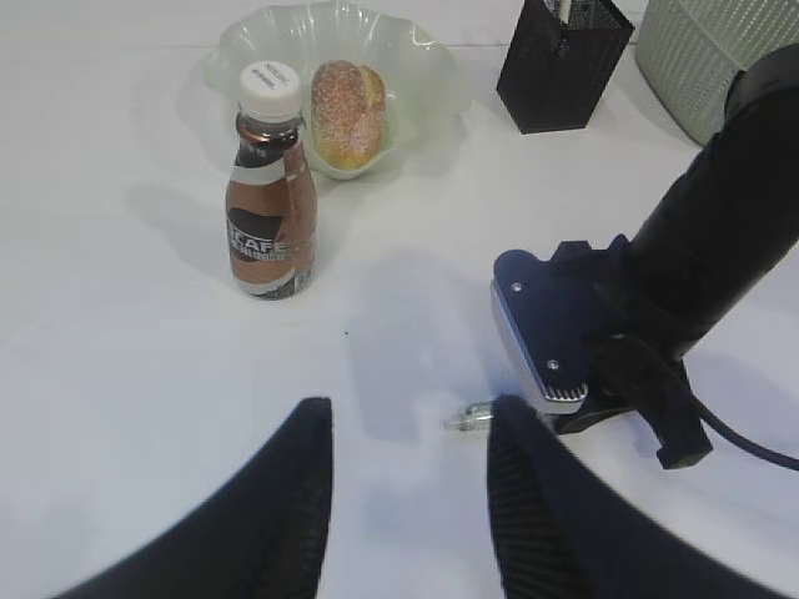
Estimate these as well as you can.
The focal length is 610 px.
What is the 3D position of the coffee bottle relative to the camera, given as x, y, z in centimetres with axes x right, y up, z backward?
-7.8, 4.0, -36.5
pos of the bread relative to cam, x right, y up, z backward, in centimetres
-4.4, 13.1, -48.3
